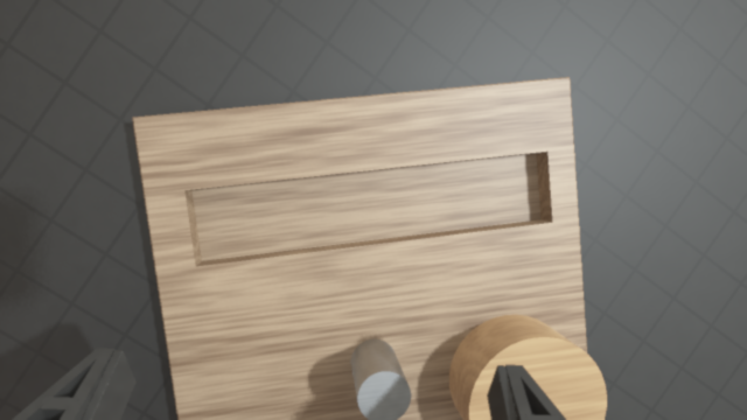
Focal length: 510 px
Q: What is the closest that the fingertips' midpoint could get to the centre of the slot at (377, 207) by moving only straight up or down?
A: 4 cm
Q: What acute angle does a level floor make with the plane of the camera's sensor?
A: 8°
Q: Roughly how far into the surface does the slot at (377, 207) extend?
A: 1 cm
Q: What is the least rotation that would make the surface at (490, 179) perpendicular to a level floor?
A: 90°
